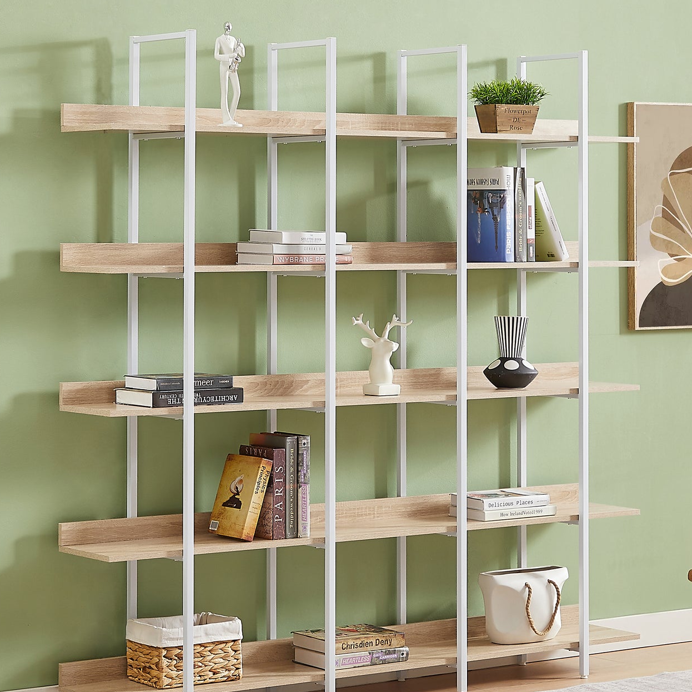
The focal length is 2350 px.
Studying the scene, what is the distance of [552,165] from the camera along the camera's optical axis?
821cm

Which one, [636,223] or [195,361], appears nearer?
[195,361]

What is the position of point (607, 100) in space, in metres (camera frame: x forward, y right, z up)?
(8.39, 0.94, 0.88)

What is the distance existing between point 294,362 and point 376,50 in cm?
107

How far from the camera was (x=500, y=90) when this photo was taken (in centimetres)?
752

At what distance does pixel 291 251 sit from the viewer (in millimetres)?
6803

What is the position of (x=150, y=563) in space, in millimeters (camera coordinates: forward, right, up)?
(7031, -587, -654)

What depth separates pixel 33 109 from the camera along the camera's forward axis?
6644 millimetres

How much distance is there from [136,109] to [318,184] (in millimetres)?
932

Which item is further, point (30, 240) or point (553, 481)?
point (553, 481)

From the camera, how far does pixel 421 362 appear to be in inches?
308

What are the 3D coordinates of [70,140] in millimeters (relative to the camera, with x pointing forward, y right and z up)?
(6752, -791, 592)

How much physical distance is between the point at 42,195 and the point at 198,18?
80cm

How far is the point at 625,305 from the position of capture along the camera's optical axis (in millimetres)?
8503

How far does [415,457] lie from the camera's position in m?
7.82

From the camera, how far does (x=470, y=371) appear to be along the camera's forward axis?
7906 mm

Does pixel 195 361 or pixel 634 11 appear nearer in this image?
pixel 195 361

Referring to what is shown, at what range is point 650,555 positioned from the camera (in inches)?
341

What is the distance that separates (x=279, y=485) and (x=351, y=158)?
1263mm

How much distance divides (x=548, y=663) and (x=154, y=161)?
91.9 inches

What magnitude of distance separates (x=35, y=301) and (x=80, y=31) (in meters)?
0.79
